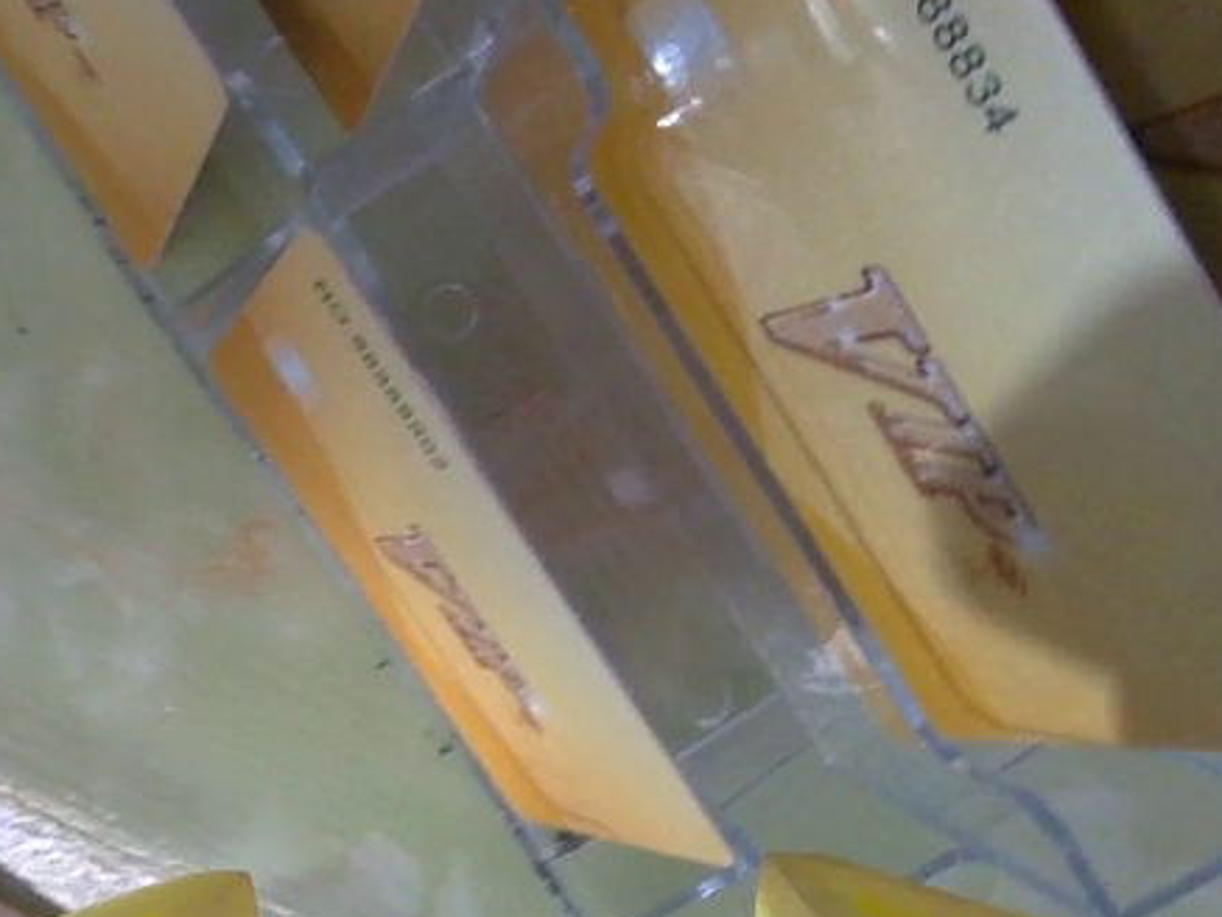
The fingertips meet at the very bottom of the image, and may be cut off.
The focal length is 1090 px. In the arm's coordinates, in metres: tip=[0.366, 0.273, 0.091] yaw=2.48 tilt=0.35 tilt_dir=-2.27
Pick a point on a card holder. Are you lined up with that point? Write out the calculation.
Card holder: at (605, 443)
Going straight down, the gripper lands at: (498, 721)
Gap right in the image ≈ 0.017 m
Gap up in the image ≈ 0.036 m
Image right, in the arm's axes = (cos(yaw), sin(yaw)) = (cos(2.48), sin(2.48)) = (-0.789, 0.614)
Image up, in the arm's axes = (-sin(yaw), cos(yaw)) = (-0.614, -0.789)
Move = gap right × image right + gap up × image up = 0.017 × (-0.789, 0.614) + 0.036 × (-0.614, -0.789) = (-0.036, -0.018) m
Goal = tip + move = (0.366, 0.273) + (-0.036, -0.018) = (0.330, 0.255) m
Distance to move = √((-0.036)² + (-0.018)²) = 0.040 m
Lined up (within 0.02 m)? 0.040 ≥ 0.02, so no
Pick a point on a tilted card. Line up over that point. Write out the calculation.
Tilted card: at (437, 568)
Going straight down, the gripper lands at: (498, 721)
Gap right in the image ≈ -0.008 m
Gap up in the image ≈ 0.022 m
Image right, in the arm's axes = (cos(yaw), sin(yaw)) = (cos(2.48), sin(2.48)) = (-0.789, 0.614)
Image up, in the arm's axes = (-sin(yaw), cos(yaw)) = (-0.614, -0.789)
Move = gap right × image right + gap up × image up = -0.008 × (-0.789, 0.614) + 0.022 × (-0.614, -0.789) = (-0.007, -0.022) m
Goal = tip + move = (0.366, 0.273) + (-0.007, -0.022) = (0.359, 0.251) m
Distance to move = √((-0.007)² + (-0.022)²) = 0.023 m
Already lined up (within 0.02 m)? 0.023 ≥ 0.02, so no
